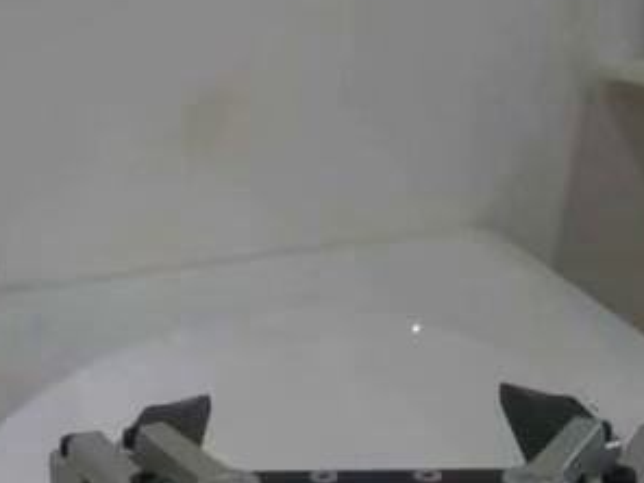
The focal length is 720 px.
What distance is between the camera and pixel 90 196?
662mm

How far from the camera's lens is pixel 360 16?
66.3 cm

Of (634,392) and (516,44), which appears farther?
(516,44)

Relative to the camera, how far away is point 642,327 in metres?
0.830

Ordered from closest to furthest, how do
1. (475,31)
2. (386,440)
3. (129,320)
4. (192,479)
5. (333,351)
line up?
(192,479) < (386,440) < (333,351) < (129,320) < (475,31)

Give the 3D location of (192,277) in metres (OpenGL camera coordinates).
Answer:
(-0.121, -0.033, -0.671)

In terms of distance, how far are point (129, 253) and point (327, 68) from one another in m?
0.256

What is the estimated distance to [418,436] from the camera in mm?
403

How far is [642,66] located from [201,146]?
41.8 cm

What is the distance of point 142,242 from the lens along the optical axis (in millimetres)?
684

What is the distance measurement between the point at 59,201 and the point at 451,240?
37.5 centimetres

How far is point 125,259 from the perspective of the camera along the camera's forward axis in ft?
2.248

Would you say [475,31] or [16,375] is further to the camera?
[475,31]

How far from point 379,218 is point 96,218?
0.899ft

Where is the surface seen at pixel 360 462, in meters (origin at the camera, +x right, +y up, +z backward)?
(0.020, -0.118, -0.384)

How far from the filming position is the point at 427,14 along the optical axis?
67.5 cm

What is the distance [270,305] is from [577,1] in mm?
427

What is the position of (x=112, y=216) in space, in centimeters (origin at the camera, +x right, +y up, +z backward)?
(-19.7, 2.3, -67.1)

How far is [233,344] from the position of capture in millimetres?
481

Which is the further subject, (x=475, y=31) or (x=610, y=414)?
(x=475, y=31)

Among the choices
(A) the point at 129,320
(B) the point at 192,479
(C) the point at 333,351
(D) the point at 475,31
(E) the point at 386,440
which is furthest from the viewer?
(D) the point at 475,31

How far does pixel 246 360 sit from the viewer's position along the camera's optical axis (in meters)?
0.472

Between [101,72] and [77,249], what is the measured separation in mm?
165
